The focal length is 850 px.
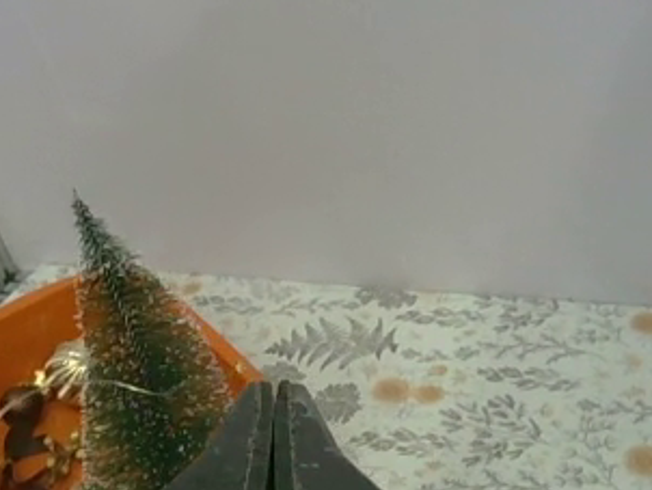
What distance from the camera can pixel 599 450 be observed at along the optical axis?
2.603 ft

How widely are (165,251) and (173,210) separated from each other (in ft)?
0.247

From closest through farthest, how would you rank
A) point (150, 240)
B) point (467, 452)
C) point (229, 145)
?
1. point (467, 452)
2. point (229, 145)
3. point (150, 240)

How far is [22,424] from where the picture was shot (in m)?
0.910

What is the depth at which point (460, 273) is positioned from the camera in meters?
1.016

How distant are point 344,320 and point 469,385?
0.191 m

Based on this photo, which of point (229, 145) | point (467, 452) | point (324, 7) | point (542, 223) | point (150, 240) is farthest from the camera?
point (150, 240)

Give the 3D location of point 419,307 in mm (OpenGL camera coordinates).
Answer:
(111, -76, -1020)

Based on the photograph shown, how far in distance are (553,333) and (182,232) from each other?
1.614 feet

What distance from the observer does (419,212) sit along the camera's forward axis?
0.986 metres

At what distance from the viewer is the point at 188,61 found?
969mm

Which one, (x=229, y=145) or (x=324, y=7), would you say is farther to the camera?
(x=229, y=145)

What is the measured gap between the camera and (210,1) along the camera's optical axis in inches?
36.11

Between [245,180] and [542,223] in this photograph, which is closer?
[542,223]

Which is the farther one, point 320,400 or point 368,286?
point 368,286

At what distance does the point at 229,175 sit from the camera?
1.045 meters

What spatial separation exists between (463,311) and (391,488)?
0.904ft

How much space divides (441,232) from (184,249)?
0.359 meters

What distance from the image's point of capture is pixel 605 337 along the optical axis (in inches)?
36.38

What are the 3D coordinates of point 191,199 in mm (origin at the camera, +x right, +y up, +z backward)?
(-174, 58, -1087)

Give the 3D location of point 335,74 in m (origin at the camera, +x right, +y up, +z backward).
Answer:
(0.009, 0.182, -0.922)

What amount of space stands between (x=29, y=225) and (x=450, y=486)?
74.3 centimetres

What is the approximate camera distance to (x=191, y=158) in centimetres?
104.9
